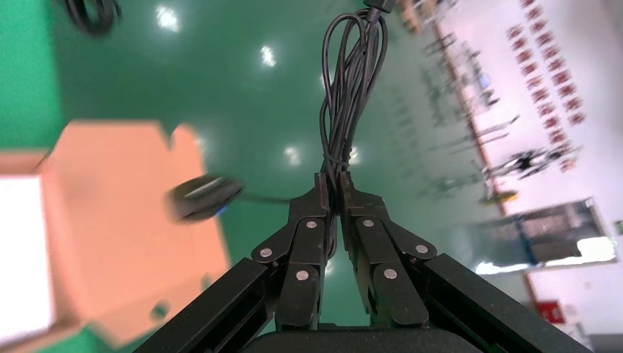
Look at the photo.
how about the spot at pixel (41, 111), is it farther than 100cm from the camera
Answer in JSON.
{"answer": false}
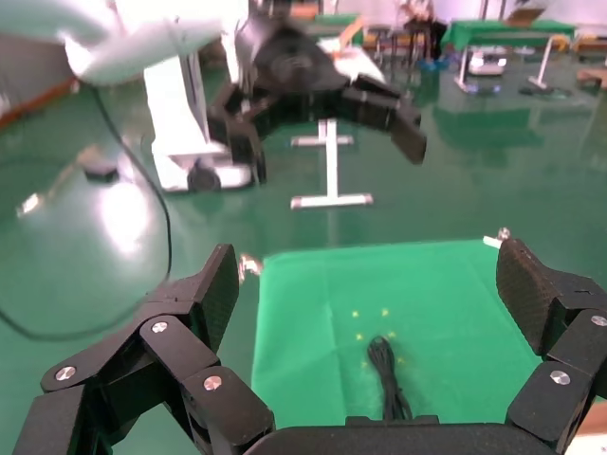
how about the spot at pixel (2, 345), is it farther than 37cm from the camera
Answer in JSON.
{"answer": true}
